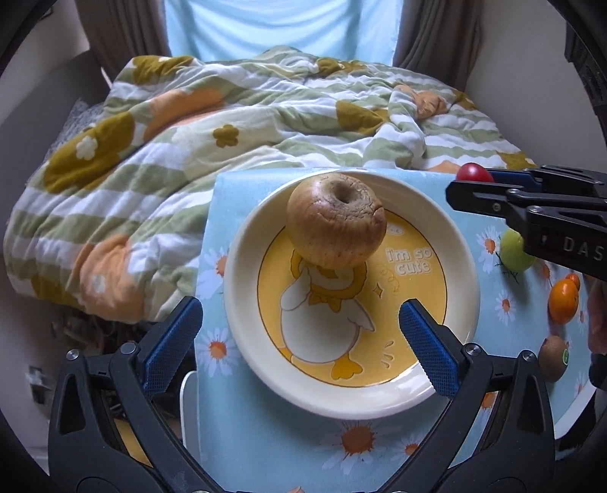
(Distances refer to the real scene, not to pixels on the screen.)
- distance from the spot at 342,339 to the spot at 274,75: 80.1 centimeters
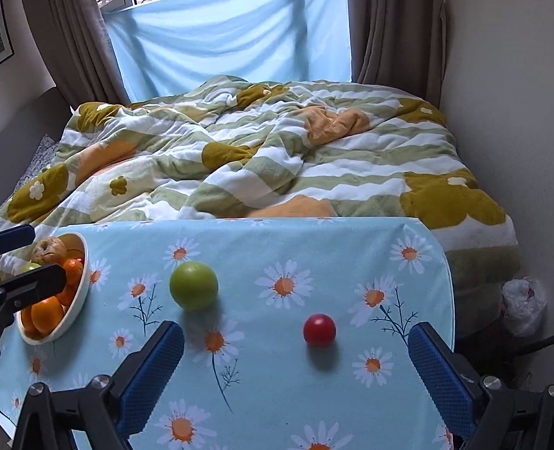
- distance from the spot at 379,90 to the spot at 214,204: 90.0 centimeters
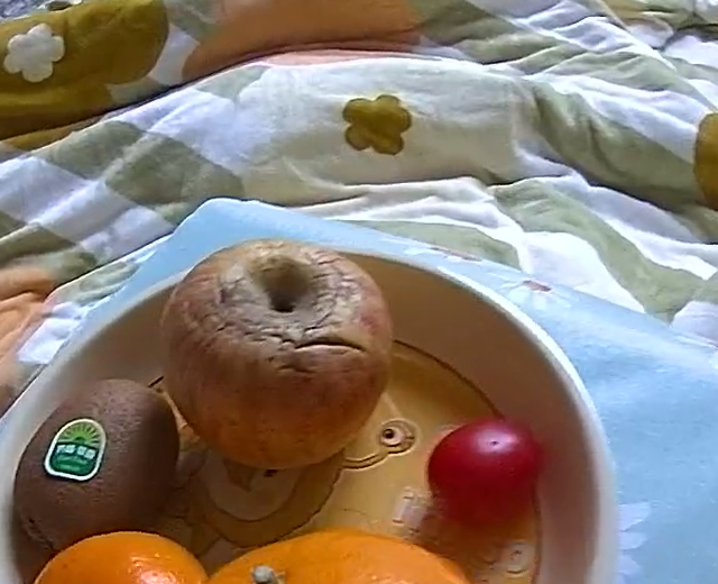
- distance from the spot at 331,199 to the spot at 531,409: 46.0 centimeters
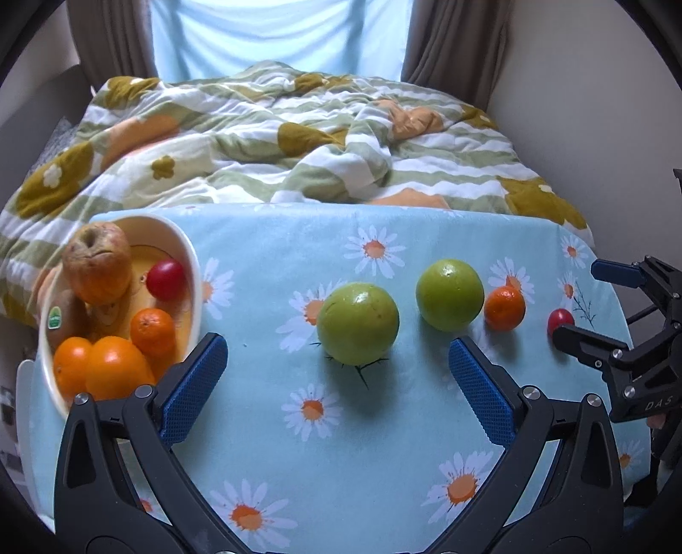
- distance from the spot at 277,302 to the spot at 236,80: 102.8 centimeters
